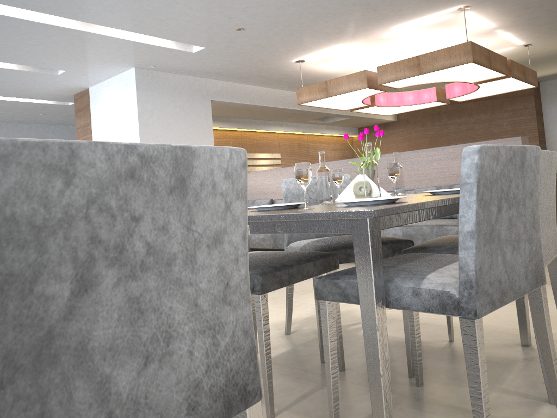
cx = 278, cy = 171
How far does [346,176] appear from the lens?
8.16ft

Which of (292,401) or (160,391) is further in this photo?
(292,401)

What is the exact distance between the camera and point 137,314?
557 mm

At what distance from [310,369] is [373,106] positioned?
19.3 ft

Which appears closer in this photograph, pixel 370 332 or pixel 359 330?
pixel 370 332

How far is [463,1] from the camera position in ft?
16.3

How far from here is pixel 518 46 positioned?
6860 mm

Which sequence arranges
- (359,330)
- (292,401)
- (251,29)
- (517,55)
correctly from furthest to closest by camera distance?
1. (517,55)
2. (251,29)
3. (359,330)
4. (292,401)

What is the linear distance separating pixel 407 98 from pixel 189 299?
7350mm

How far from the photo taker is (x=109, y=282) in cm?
53

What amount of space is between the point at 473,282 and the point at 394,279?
0.21m

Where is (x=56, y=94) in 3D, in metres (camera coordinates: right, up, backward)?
(-3.45, 1.18, -7.46)

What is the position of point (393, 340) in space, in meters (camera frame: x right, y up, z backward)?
(0.51, -0.75, -2.13)

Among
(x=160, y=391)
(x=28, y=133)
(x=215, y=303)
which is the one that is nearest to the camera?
(x=160, y=391)

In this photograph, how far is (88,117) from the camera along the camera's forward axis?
23.7 feet

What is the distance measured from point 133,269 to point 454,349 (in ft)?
5.81

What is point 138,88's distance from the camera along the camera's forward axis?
6.34m

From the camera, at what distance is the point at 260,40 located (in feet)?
18.5

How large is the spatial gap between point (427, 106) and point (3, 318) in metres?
7.93

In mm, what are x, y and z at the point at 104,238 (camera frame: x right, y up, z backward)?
(-189, -73, -522)

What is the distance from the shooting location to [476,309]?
104cm

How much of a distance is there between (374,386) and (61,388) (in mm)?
836

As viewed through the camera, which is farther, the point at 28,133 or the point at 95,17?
the point at 28,133
